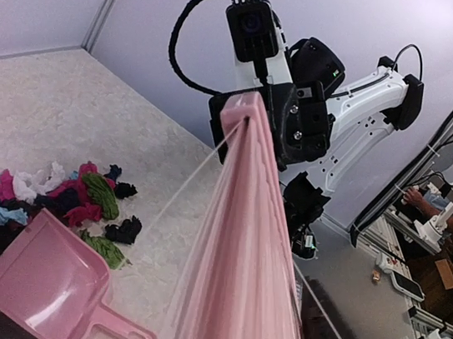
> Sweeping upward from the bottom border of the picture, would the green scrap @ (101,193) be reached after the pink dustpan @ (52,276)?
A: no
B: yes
B
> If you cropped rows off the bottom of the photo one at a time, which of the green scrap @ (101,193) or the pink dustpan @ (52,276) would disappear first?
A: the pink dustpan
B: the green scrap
A
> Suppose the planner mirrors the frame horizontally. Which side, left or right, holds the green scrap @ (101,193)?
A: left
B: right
B
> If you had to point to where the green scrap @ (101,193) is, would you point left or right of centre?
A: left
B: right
A
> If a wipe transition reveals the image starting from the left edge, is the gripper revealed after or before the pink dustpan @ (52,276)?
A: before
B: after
B
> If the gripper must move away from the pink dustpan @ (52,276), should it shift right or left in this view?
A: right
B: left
A
